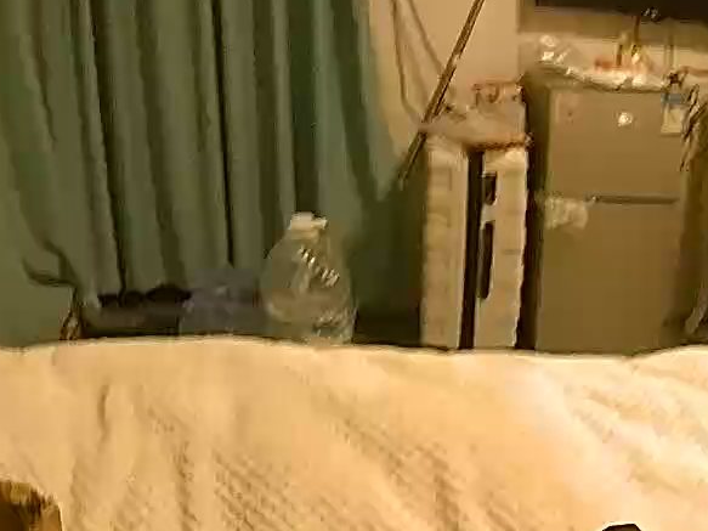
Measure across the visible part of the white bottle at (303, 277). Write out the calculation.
Physical span: about 23.6 cm
Edges: (260, 277), (349, 277)
Span in pixels = 349 - 260 = 89 px
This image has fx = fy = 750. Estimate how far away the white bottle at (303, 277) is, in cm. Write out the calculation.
Distance = focal length * physical span / span in pixels = 750 * 23.6 / 89 = 198.9 cm
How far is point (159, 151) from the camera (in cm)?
246.2
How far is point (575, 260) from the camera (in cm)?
193.3
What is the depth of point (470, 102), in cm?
206.2
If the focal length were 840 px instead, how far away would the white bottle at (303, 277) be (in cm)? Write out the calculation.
Distance = focal length * physical span / span in pixels = 840 * 23.6 / 89 = 222.7 cm
